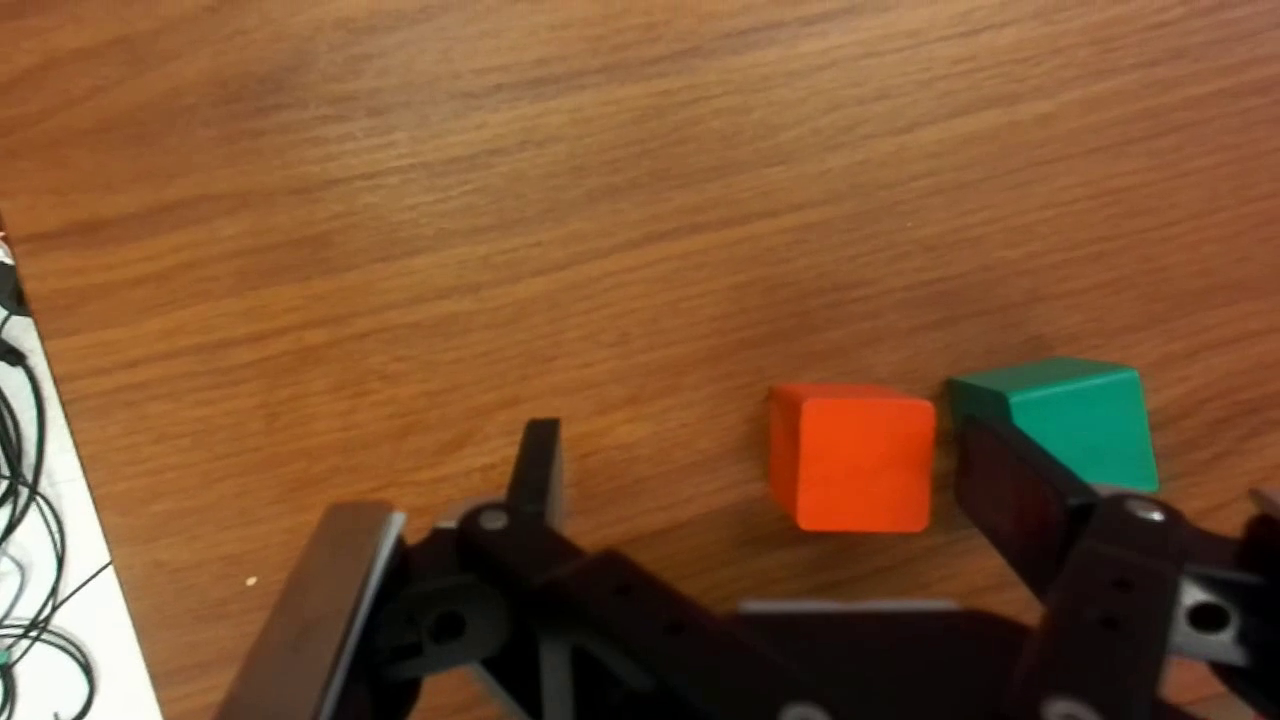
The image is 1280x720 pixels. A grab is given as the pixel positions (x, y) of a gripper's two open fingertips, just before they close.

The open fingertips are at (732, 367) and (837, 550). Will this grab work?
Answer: Yes

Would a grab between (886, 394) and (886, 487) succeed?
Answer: No

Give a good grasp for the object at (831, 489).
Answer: [[815, 541], [847, 341]]

